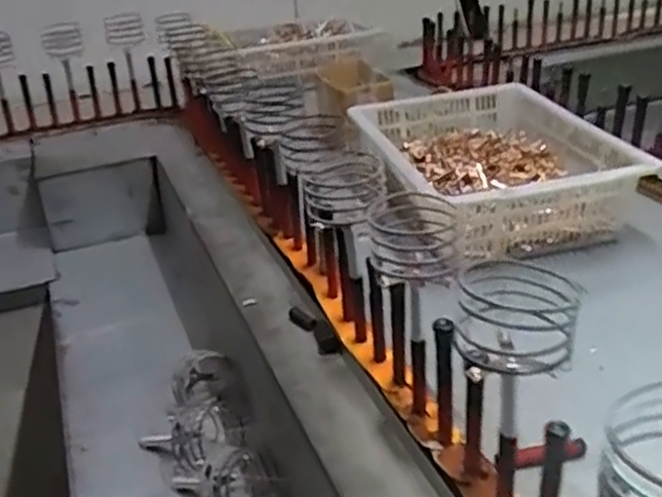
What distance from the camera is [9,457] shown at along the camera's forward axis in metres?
1.604

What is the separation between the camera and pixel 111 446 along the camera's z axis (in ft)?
3.469

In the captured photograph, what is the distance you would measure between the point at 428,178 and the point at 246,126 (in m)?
0.300

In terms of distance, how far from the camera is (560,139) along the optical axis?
1348 millimetres

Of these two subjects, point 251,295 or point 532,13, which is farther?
point 532,13

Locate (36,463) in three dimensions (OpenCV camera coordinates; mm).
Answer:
(-641, 468, 1625)

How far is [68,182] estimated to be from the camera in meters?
1.516

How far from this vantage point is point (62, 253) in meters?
1.605

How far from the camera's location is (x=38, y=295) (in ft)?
4.906

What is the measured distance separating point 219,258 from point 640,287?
2.063 feet

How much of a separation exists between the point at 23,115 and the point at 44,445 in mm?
730

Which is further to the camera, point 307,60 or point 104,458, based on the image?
point 307,60

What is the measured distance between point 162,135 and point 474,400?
105.0cm

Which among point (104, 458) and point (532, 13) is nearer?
point (104, 458)

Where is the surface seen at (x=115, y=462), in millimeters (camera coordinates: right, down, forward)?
(-299, 297, 1035)

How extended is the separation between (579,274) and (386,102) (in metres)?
0.499

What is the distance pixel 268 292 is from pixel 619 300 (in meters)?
0.483

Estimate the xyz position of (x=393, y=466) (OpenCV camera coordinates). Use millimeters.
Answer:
(63, 220, 750)

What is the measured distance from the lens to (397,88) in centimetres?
188.2

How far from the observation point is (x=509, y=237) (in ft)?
3.586

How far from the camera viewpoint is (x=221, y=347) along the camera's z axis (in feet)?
3.776

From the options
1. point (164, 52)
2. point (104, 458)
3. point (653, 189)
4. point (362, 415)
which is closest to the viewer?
point (362, 415)

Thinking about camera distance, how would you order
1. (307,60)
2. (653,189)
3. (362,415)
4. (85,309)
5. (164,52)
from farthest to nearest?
(307,60) → (164,52) → (85,309) → (653,189) → (362,415)
